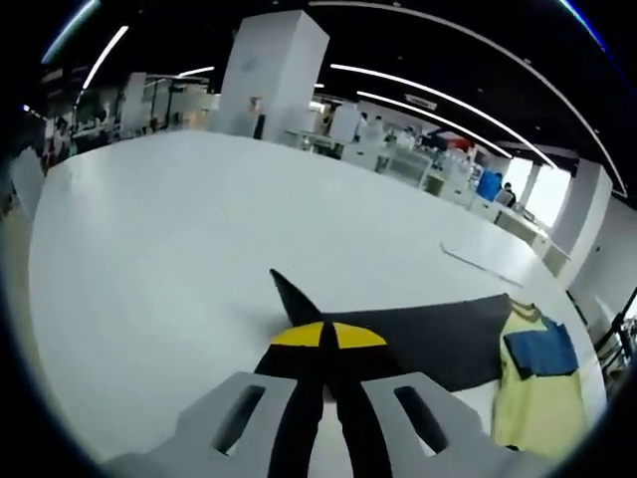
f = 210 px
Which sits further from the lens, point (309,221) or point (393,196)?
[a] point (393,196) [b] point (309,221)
[a] point (393,196)
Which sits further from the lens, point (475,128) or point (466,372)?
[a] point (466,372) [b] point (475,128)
[b] point (475,128)
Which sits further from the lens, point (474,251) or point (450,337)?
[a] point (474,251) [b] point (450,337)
[a] point (474,251)
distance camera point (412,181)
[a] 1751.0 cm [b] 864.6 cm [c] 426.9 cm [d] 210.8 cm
[d] 210.8 cm
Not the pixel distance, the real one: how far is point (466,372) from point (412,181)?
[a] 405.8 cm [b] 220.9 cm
[b] 220.9 cm
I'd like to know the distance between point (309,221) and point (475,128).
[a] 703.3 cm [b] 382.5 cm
[a] 703.3 cm
